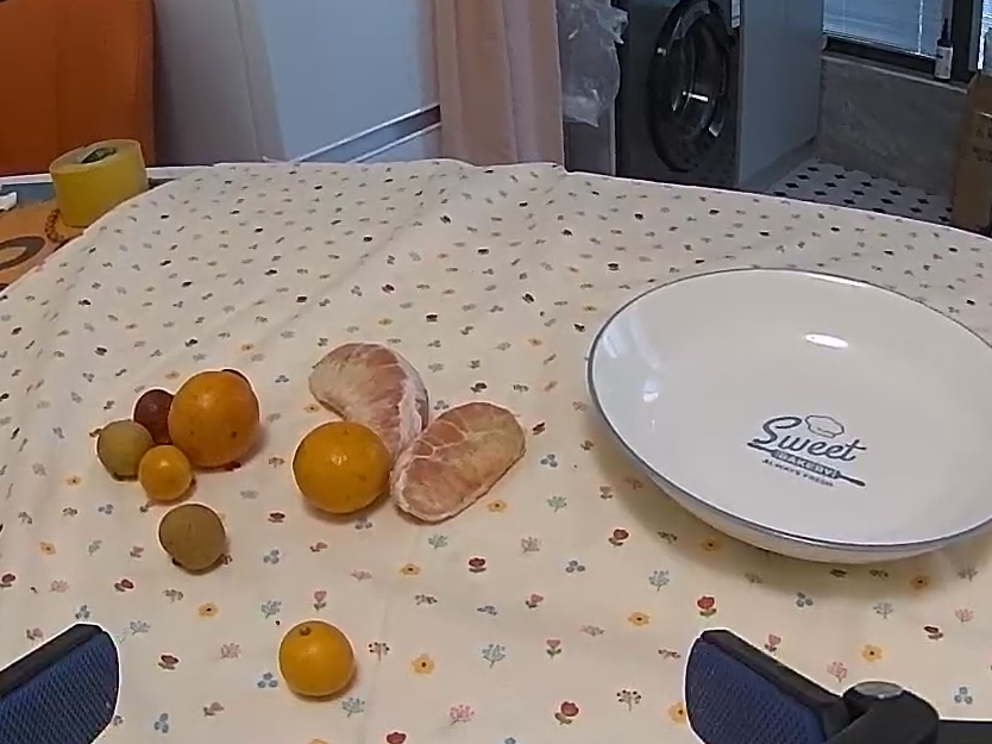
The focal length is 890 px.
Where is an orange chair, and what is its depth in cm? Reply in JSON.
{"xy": [46, 68], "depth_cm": 123.2}
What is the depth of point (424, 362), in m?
0.46
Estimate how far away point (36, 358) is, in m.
0.50
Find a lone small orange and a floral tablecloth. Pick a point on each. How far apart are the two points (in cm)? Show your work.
Lone small orange: pixel (315, 658), depth: about 28.6 cm
Floral tablecloth: pixel (491, 256), depth: about 55.4 cm
Offset in the image plane: about 20.2 cm
Depth offset = 55.4 - 28.6 = 26.8 cm
Total distance = sqrt(offset in the image plane^2 + depth offset^2) = sqrt(20.2^2 + 26.8^2) = 33.6 cm
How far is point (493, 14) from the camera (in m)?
1.30
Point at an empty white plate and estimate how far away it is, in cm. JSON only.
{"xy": [967, 396], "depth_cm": 35.3}
